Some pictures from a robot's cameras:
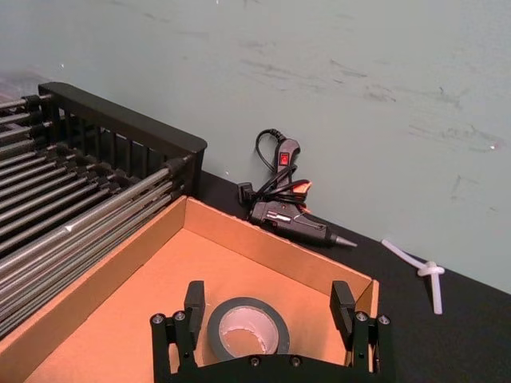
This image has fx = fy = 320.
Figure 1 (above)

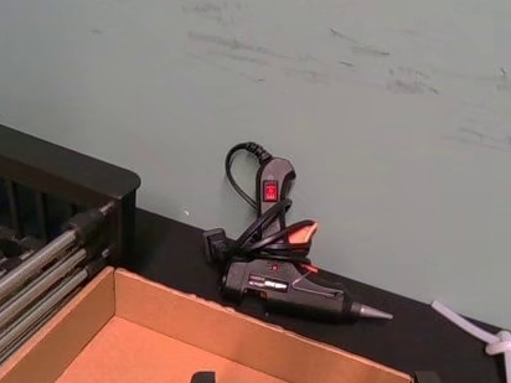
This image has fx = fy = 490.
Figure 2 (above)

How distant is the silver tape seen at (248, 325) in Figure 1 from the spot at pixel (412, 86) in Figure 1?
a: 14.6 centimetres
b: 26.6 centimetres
b
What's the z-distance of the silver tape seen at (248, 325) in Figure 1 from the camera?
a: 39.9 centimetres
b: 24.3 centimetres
b
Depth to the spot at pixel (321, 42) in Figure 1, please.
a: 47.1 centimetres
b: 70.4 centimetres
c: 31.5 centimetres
c
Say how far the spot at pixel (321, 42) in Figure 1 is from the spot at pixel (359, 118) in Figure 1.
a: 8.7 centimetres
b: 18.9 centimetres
a
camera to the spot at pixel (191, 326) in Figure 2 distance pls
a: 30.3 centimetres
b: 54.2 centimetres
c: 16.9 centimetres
a
